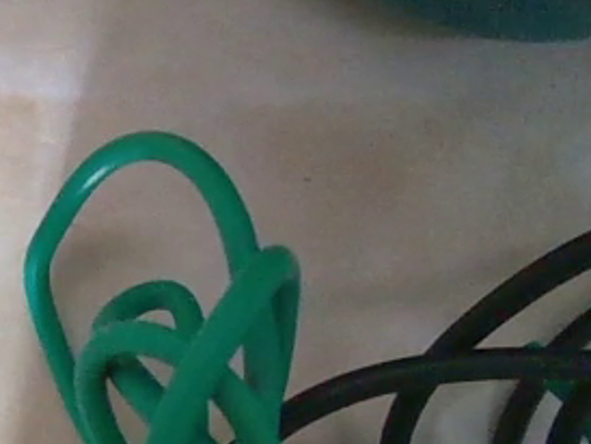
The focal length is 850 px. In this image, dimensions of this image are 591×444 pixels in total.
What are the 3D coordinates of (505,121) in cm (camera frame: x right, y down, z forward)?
(2.8, -1.3, 12.0)

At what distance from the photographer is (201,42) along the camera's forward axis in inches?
4.41

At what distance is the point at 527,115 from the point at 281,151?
1.37 inches

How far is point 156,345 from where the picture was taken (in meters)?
0.070

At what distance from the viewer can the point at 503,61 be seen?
0.123m

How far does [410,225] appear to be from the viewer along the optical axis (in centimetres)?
11.3

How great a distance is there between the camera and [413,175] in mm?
115

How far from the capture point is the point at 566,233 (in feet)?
0.387

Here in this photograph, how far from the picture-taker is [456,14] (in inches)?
4.11

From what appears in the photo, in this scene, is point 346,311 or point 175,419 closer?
point 175,419

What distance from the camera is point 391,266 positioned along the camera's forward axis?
0.111 metres

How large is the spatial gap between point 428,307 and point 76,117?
0.050 meters

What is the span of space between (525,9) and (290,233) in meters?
0.037

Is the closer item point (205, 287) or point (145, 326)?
point (145, 326)

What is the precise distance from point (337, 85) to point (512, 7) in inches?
0.96

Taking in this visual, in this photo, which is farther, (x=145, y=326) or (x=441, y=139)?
(x=441, y=139)

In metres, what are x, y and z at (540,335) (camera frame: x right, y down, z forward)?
(0.030, 0.014, 0.113)
